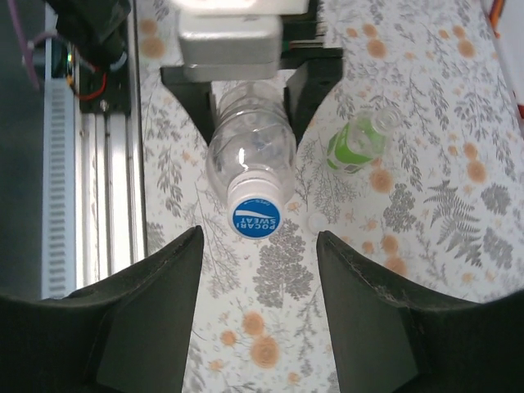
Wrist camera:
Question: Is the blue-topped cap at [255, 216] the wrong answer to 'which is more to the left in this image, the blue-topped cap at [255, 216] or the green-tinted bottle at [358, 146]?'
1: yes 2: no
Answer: 2

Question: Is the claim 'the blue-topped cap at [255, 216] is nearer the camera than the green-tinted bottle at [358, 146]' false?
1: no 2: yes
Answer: 1

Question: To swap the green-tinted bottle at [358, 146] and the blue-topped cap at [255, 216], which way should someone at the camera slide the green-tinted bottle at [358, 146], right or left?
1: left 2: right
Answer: 1

